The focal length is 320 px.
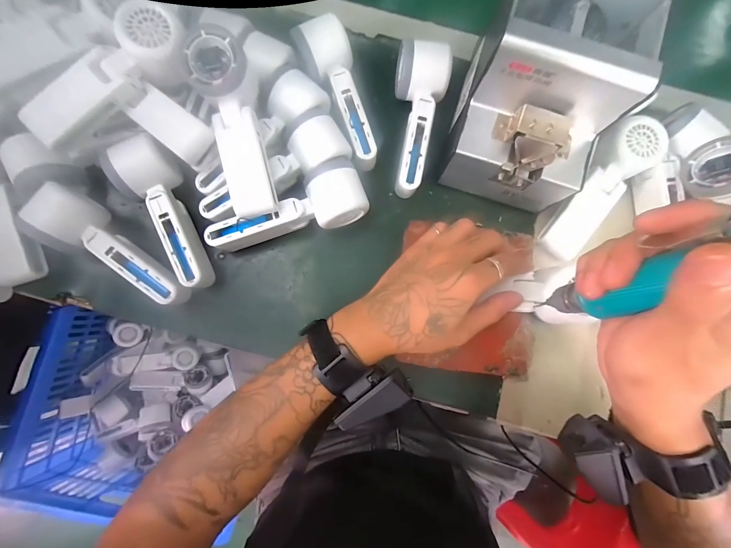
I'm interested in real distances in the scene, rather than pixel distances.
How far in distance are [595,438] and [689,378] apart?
80 millimetres

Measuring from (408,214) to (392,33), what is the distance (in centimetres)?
22.2

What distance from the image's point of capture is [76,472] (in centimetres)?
65.3

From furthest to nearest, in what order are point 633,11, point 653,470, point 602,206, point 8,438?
point 8,438 → point 602,206 → point 633,11 → point 653,470

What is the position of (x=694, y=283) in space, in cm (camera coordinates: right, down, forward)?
(14.4, 0.4, 14.2)

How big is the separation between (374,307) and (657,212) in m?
0.190

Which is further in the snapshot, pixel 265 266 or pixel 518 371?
pixel 265 266

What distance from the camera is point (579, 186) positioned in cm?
29.8

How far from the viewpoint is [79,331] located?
67.6 cm

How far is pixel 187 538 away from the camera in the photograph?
23.9 cm

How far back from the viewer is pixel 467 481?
1.448 feet

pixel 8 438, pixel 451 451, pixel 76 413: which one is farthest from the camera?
pixel 76 413

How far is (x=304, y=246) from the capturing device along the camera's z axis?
0.363 m

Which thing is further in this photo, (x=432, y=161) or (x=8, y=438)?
(x=8, y=438)

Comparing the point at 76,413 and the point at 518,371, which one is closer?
the point at 518,371

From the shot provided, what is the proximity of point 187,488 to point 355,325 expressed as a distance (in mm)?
175

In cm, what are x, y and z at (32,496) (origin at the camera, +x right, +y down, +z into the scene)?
(-59.1, 39.5, 57.2)

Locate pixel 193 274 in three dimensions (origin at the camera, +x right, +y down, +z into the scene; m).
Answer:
(-0.169, 0.001, 0.316)

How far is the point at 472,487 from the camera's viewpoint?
1.460 ft

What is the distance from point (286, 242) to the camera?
0.366 metres

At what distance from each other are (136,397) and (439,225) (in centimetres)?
76.5

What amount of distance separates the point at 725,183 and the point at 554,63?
21.5 cm

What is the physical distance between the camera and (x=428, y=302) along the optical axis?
258 mm
